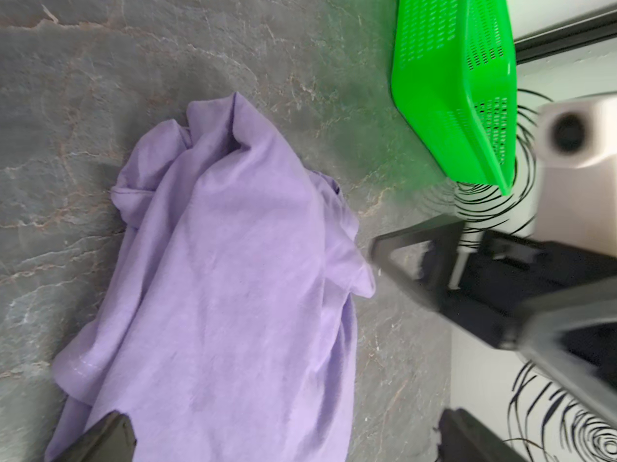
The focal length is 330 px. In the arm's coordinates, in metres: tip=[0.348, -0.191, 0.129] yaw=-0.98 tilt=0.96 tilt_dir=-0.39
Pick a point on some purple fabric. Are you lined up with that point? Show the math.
Purple fabric: pixel (217, 344)
Where the gripper would land if lowered straight down: (145, 359)
Gap right in the image ~ 0.039 m
Gap up in the image ~ -0.002 m
Image right, in the arm's axes = (cos(yaw), sin(yaw)) = (cos(-0.98), sin(-0.98)) = (0.557, -0.830)
Image up, in the arm's axes = (-sin(yaw), cos(yaw)) = (0.830, 0.557)
Move = gap right * image right + gap up * image up = 0.039 * (0.557, -0.830) + (-0.002) * (0.830, 0.557) = (0.020, -0.033) m
Goal = tip + move = (0.348, -0.191) + (0.020, -0.033) = (0.368, -0.224) m
Distance to move = sqrt(0.020**2 + (-0.033)**2) = 0.039 m
Lined up (within 0.02 m)? 0.039 >= 0.02, so no
